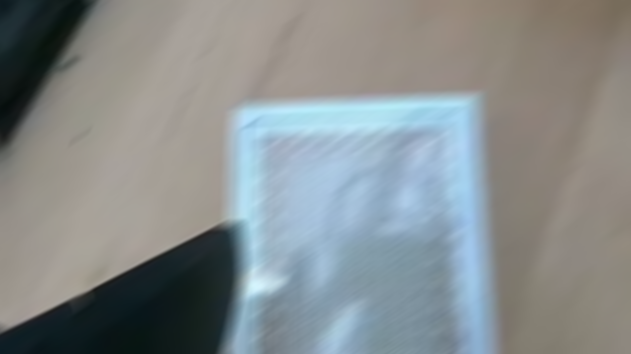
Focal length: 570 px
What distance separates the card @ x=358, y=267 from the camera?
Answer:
approx. 14.2 centimetres
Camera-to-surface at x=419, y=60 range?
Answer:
approx. 16.9 centimetres
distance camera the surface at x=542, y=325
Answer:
approx. 15.1 centimetres
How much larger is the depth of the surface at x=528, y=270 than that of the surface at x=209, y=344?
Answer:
approx. 5.7 centimetres
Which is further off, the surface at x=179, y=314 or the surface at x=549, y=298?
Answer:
the surface at x=549, y=298
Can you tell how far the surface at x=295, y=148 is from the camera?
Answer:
approx. 15.0 centimetres
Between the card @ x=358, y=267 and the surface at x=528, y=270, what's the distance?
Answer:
approx. 5.0 centimetres
